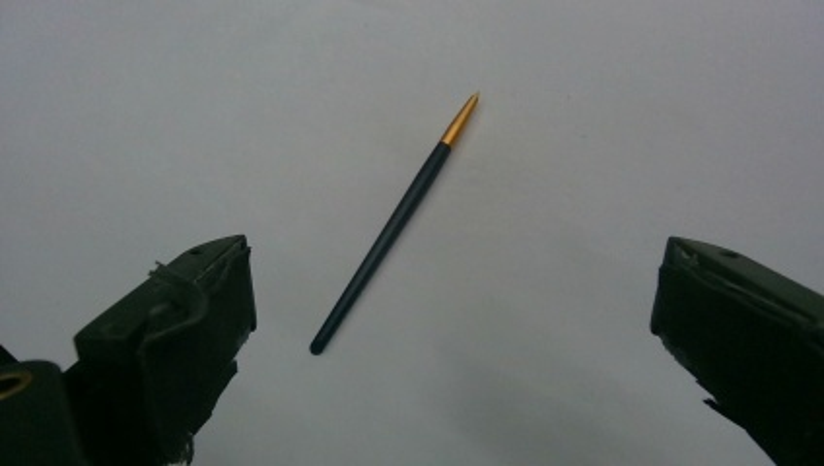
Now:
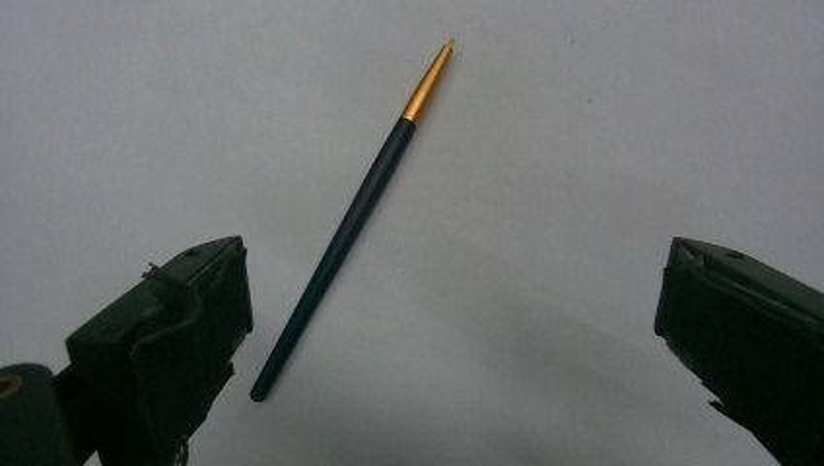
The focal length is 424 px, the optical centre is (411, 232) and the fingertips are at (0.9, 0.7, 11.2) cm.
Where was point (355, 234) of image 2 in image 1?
[400, 229]
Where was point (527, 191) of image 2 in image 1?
[540, 197]
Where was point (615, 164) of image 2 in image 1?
[608, 179]
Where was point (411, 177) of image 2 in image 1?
[446, 186]
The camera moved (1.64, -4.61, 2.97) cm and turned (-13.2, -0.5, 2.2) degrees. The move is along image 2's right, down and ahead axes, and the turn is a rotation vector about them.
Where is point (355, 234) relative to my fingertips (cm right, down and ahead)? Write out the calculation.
Same point in image 1: (400, 229)
Lens distortion: small
With the camera's turn undone = (400, 229) rotated by (13.2, 0.5, -2.2) degrees = (401, 130)
Disparity in y = 130 - 234 = -104 px
Pixels from centre = 130 - 232 = -102 px
Depth = (focal length * move down - pixels from centre * move ahead) / disparity = (424 * (-4.61) - (-102) * 2.97) / (-104) = (-1954.64 - (-302.94)) / (-104) = -1651.7 / (-104) = 15.9 cm
Right of the camera = (x - centre x) * depth / focal length = (355 - 411) * 15.9 / 424 = -2.1 cm
Down from the camera = (y - centre y) * depth / focal length = (234 - 232) * 15.9 / 424 = 0.1 cm
From the fingertips = (right, down, depth) - fingertips = (-2.1, 0.1, 15.9) - (0.9, 0.7, 11.2) = (-3.0, -0.6, 4.7) cm
If I closed now, would that point be between the fingertips? no
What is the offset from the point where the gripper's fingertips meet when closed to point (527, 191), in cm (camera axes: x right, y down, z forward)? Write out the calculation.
Same point in image 1: (540, 197)
Lens distortion: small
With the camera's turn undone = (540, 197) rotated by (13.2, 0.5, -2.2) degrees = (547, 89)
Disparity in y = 89 - 191 = -102 px
Pixels from centre = 89 - 232 = -143 px
Depth = (focal length * move down - pixels from centre * move ahead) / disparity = (424 * (-4.61) - (-143) * 2.97) / (-102) = (-1954.64 - (-424.71)) / (-102) = -1529.93 / (-102) = 15.0 cm
Right of the camera = (x - centre x) * depth / focal length = (527 - 411) * 15.0 / 424 = 4.1 cm
Down from the camera = (y - centre y) * depth / focal length = (191 - 232) * 15.0 / 424 = -1.5 cm
From the fingertips = (right, down, depth) - fingertips = (4.1, -1.5, 15.0) - (0.9, 0.7, 11.2) = (3.2, -2.2, 3.8) cm
If I closed now, would that point be between the fingertips? no
